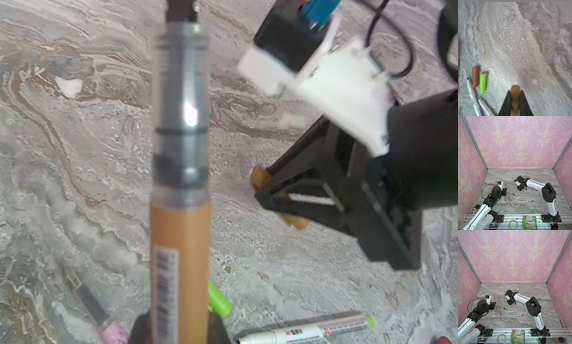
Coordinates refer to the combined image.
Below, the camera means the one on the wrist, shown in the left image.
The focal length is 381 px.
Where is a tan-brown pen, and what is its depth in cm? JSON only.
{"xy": [181, 252], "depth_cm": 6.8}
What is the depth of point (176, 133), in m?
0.066
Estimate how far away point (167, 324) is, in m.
0.070
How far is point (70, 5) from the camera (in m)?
0.346
